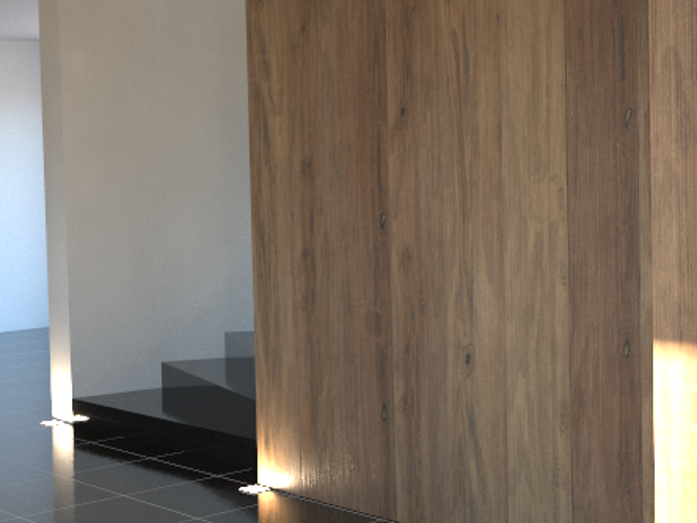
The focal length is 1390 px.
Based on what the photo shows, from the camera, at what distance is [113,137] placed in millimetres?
8285

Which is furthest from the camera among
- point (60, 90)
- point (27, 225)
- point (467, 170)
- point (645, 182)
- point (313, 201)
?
point (27, 225)

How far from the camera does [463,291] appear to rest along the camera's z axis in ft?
18.6

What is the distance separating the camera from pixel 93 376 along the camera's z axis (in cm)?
828

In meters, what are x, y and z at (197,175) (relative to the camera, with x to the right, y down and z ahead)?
(-0.94, -0.53, 8.56)

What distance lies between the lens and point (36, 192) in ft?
42.0

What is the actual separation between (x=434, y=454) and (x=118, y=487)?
168 centimetres

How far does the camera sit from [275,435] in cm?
656

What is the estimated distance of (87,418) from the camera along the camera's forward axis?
8.10 meters

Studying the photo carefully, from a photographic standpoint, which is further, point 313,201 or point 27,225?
point 27,225

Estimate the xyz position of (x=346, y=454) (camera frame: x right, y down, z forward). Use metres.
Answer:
(-0.02, 0.85, 6.22)

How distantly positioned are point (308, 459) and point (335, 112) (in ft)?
5.21

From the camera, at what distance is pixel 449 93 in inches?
222

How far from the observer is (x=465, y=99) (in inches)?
220

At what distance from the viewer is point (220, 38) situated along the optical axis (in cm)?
854

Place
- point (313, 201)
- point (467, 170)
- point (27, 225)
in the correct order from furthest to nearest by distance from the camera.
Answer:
1. point (27, 225)
2. point (313, 201)
3. point (467, 170)

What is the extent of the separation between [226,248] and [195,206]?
33 cm

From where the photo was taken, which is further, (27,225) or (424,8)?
(27,225)

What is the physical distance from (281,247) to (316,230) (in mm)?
253

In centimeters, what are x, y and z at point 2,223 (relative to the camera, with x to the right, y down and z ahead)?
(-318, -34, 1257)

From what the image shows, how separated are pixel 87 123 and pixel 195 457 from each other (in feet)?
7.17

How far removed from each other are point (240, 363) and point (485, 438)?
9.00 ft

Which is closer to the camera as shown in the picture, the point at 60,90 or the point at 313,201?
the point at 313,201
